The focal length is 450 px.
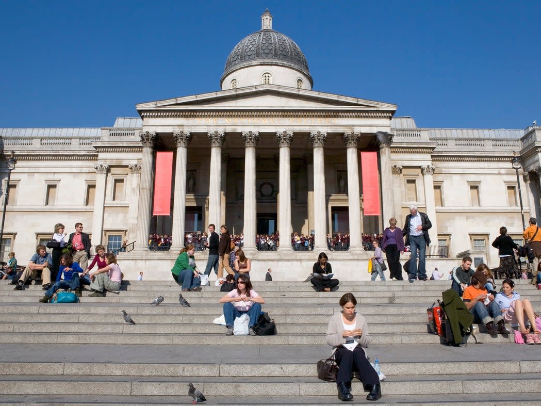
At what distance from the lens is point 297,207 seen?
3188cm

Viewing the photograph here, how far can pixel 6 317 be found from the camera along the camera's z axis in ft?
35.5

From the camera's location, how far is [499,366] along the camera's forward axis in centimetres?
691

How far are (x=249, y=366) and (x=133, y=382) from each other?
168 centimetres

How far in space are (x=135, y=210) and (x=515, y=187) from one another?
2970 cm

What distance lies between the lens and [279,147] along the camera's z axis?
2812cm

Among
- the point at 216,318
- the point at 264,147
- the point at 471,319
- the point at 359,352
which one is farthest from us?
the point at 264,147

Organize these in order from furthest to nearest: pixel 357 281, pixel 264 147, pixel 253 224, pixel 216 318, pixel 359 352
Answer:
pixel 264 147, pixel 253 224, pixel 357 281, pixel 216 318, pixel 359 352

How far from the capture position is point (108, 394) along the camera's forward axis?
6.25m

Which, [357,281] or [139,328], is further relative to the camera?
[357,281]

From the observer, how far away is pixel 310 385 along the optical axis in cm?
627

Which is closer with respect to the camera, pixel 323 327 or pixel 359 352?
pixel 359 352

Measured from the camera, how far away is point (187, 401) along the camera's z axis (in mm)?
5953

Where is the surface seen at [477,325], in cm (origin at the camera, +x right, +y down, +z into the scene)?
(433, 255, 925)

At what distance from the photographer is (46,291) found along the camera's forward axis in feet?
40.4

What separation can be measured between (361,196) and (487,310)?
21.5m

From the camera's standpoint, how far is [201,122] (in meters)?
28.0

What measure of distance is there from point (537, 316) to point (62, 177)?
34.7 m

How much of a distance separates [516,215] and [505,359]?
3171 centimetres

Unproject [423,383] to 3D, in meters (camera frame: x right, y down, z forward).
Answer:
(2.15, 2.53, 6.26)

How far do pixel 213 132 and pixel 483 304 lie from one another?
21.1 meters

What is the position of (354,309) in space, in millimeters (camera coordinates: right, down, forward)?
(1269, 1612, 6790)

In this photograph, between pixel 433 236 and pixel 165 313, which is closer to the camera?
pixel 165 313
